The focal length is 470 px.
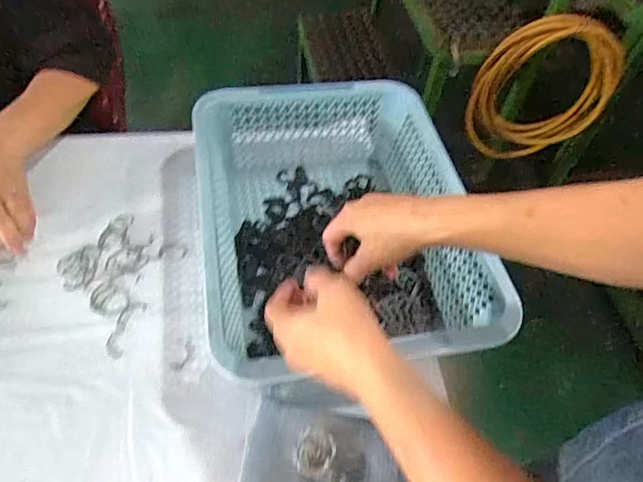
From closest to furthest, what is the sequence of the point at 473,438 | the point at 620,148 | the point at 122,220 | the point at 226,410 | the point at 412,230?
the point at 473,438 → the point at 412,230 → the point at 226,410 → the point at 122,220 → the point at 620,148

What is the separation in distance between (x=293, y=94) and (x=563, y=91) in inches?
37.12

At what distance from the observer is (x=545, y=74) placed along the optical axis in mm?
1195

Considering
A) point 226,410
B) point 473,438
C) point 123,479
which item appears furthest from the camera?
point 226,410

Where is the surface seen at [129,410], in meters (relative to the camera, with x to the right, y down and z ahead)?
(-0.192, 0.169, 0.474)

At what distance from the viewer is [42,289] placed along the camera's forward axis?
55.0 cm

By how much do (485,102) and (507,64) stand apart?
0.117 m

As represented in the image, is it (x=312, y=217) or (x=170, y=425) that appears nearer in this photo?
(x=170, y=425)

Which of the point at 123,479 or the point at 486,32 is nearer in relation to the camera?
the point at 123,479

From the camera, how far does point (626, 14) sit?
1.180 m

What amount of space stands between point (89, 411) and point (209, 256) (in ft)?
0.644

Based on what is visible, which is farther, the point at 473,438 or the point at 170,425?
the point at 170,425

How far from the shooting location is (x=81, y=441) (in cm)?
45.6

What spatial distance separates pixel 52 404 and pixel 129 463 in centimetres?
10.3

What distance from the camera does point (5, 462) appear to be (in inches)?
17.30

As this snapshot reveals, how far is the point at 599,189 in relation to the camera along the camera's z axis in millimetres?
330

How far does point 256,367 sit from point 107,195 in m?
0.372

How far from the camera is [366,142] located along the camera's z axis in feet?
2.276

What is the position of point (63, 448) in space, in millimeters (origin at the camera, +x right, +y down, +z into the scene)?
(-246, 198, 452)

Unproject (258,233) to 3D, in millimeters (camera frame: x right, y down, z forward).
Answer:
(-82, -10, 619)

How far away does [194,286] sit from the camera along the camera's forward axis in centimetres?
57.4

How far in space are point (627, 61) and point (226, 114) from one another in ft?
3.804

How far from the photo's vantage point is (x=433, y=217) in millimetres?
357
